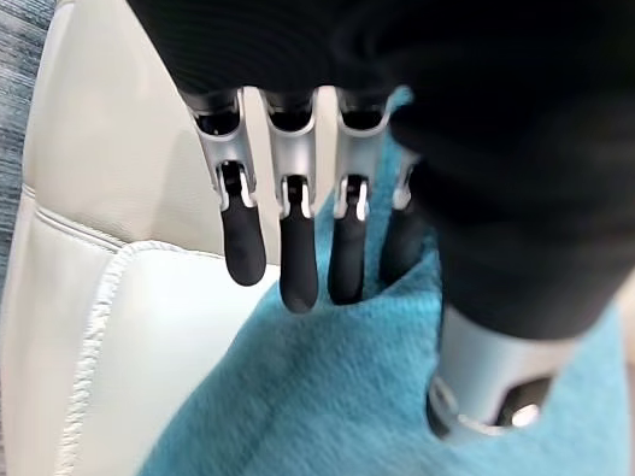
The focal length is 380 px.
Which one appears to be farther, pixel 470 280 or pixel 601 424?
pixel 601 424

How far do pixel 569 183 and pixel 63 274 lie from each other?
11.08 inches

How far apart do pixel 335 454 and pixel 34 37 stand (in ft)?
2.035

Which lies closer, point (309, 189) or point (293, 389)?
point (293, 389)

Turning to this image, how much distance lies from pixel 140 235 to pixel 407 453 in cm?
22.4

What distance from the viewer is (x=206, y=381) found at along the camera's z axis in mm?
119

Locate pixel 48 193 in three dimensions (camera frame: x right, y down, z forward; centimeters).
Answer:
(-17.6, -2.8, 27.0)

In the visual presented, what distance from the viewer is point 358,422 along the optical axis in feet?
0.310

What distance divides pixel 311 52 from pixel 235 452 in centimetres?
9.1

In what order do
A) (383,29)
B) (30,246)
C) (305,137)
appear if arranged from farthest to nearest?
(30,246) > (305,137) > (383,29)

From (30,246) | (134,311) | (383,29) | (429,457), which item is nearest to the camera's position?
(383,29)

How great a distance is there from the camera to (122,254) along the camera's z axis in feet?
0.782

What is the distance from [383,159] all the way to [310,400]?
80 millimetres

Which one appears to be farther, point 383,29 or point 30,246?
point 30,246

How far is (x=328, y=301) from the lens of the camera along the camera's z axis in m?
0.131

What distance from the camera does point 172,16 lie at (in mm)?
65

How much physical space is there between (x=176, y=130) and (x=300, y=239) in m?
0.166

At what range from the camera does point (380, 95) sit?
3.80 inches

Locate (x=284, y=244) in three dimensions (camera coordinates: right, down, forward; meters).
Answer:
(-0.011, 0.002, 0.133)

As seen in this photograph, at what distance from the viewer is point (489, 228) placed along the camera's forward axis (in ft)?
0.158

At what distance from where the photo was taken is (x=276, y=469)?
8.7 cm

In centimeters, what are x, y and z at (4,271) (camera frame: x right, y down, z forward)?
(-41.8, 4.7, 54.5)

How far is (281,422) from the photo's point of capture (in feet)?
0.302
